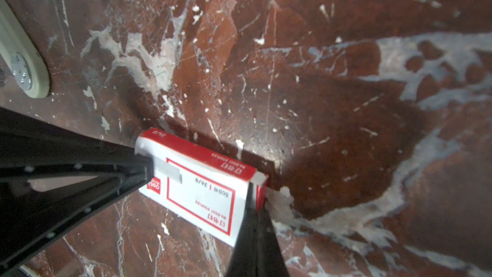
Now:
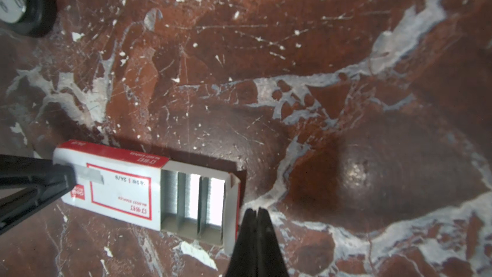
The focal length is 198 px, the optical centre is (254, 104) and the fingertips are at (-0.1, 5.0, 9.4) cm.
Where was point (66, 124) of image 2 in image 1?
[132, 90]
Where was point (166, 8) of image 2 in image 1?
out of view
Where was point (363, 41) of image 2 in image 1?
out of view
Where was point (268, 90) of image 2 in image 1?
[400, 56]
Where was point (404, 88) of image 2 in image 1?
out of view
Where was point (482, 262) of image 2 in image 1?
out of view
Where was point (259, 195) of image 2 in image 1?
[358, 202]
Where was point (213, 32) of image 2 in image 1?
out of view
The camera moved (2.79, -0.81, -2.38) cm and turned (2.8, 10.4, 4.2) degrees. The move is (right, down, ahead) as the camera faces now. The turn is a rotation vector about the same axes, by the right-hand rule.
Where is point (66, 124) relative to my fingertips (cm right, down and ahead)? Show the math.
In image 1: (132, 90)
Lens distortion: small, but non-square pixels can throw off triangulation
Depth by eye ≈ 13.1 cm
Right of the camera = (x − centre x) × depth / focal length = (66 − 254) × 13.1 / 198 = -12.4 cm
Down from the camera = (y − centre y) × depth / focal length = (124 − 104) × 13.1 / 198 = 1.3 cm
From the fingertips = (right, down, depth) − fingertips = (-12.4, 1.3, 13.1) − (-0.1, 5.0, 9.4) = (-12.3, -3.7, 3.7) cm
Between the fingers? no
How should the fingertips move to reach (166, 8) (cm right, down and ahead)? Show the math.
In image 1: out of view, so can't triangulate
Depth by eye ≈ 10.2 cm
Right of the camera ≈ -4.5 cm
Down from the camera ≈ -4.7 cm
From the fingertips = (right, down, depth) − fingertips = (-4.5, -4.7, 10.2) − (-0.1, 5.0, 9.4) = (-4.4, -9.7, 0.8) cm
Between the fingers? no
